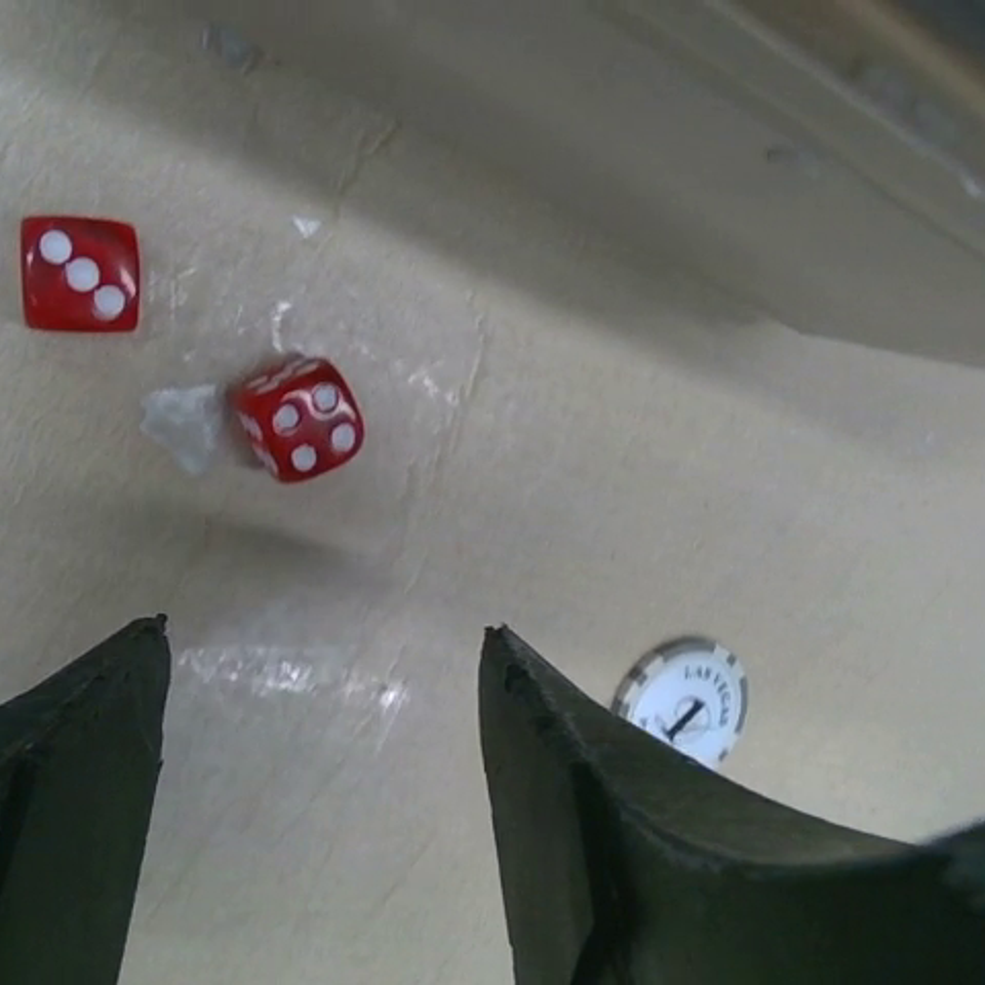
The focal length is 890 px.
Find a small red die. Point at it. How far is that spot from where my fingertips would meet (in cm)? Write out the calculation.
Where the fingertips would meet: at (323, 645), depth ≈ 14.8 cm
Small red die: at (294, 401), depth ≈ 15.1 cm
Ahead = object depth − fingertip depth = 15.1 − 14.8 = 0.3 cm
Right of the fingertips ≈ -0.5 cm
Down from the fingertips ≈ -4.1 cm
Total distance = √(ahead² + right² + down²) = √(0.3² + (-0.5)² + (-4.1)²) = 4.1 cm
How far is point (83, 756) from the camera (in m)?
0.10
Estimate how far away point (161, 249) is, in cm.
15.4
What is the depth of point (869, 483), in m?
0.22
